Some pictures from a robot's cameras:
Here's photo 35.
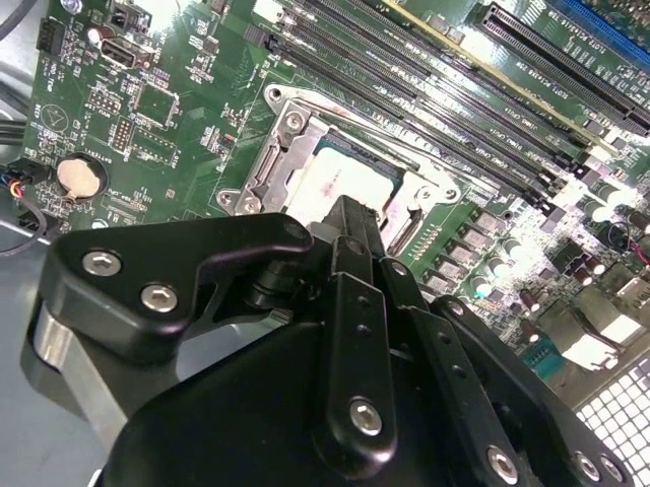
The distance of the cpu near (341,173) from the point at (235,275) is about 101 mm.
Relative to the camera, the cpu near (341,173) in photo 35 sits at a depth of 184 mm.
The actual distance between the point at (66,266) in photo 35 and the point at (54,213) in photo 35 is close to 173 mm.
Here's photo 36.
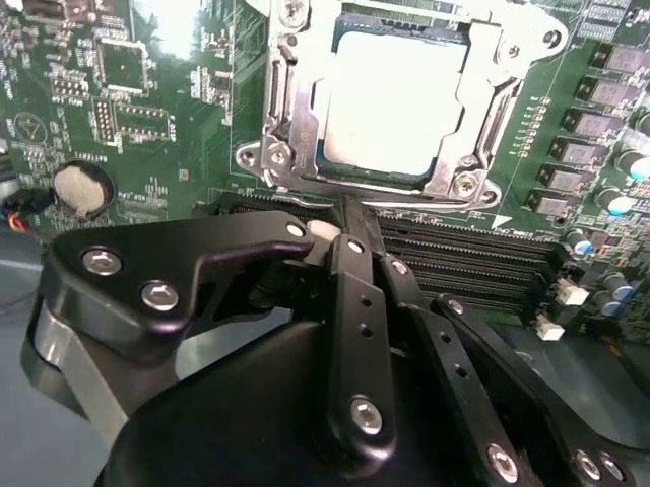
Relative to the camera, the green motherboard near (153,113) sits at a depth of 148 mm.
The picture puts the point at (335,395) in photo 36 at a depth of 64 mm.
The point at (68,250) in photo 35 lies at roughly 69 mm from the camera.
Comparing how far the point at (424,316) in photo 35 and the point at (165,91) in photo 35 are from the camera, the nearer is the point at (424,316) in photo 35.
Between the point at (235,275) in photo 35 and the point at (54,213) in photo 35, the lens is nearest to the point at (235,275) in photo 35.
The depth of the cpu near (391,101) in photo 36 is 133 mm.
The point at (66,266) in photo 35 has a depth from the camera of 66 mm.
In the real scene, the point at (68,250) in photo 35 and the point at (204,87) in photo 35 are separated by 128 mm, point to point.
